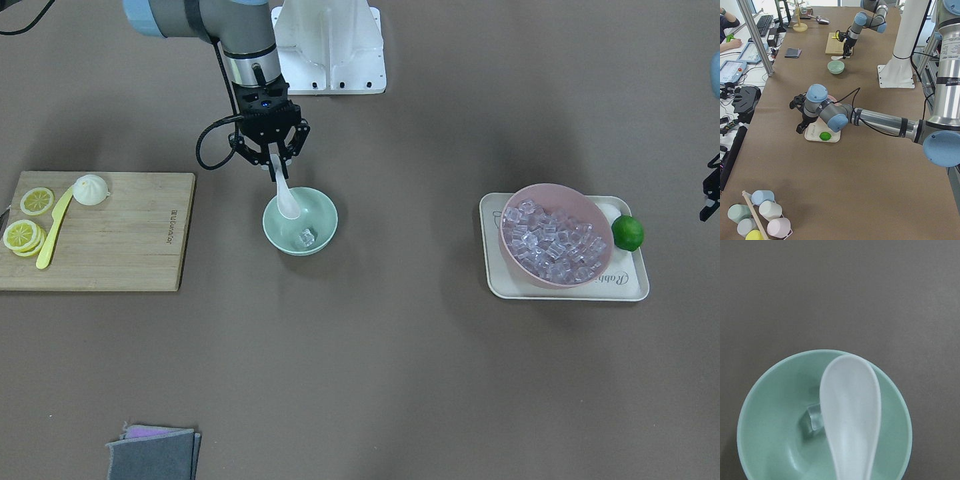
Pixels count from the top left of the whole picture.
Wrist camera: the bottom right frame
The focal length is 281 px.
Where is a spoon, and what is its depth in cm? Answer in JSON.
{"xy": [850, 427], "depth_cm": 17.8}
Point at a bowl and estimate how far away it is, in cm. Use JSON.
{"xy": [757, 432], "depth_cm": 23.9}
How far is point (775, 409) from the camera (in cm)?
25.6
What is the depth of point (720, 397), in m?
0.28
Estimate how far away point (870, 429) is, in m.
0.18
